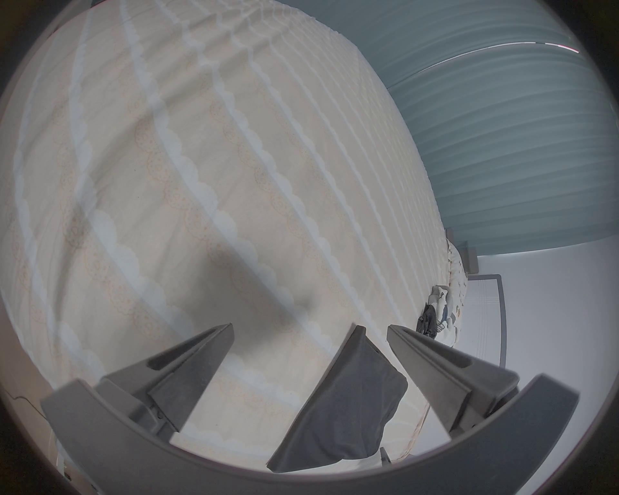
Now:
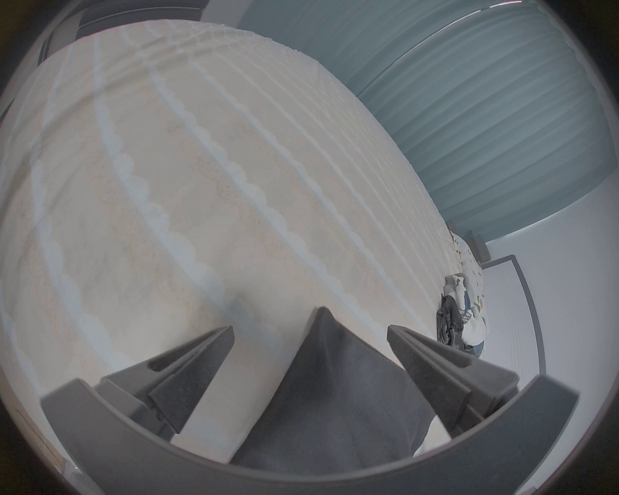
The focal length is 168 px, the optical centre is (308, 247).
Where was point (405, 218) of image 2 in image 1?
[411, 239]
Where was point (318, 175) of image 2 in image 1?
[360, 217]
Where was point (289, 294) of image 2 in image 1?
[338, 316]
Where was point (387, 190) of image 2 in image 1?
[402, 215]
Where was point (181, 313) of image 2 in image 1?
[288, 338]
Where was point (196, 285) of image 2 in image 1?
[296, 319]
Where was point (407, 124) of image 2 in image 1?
[429, 129]
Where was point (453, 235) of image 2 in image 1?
[449, 244]
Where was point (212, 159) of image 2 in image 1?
[296, 217]
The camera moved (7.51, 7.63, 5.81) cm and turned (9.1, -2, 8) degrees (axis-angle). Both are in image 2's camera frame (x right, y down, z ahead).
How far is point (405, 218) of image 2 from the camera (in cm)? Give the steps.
Match in image 1: (411, 239)
Lens distortion: too large to triangulate
Estimated depth: about 37.5 cm
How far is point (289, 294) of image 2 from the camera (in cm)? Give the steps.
Match in image 1: (338, 316)
Lens distortion: small
Without the rotation = (338, 316) rotated by (-9.1, 2, -8) degrees = (359, 344)
Parallax in x = 359 - 289 = 70 px
Pixels from centre = 359 - 308 = 51 px
Depth = (focal length * move right - pixels from centre * move ahead) / parallax = (168 * 7.51 - 51 * 5.81) / 70 = (1261.68 - 296.31) / 70 = 965.37 / 70 = 13.8 cm
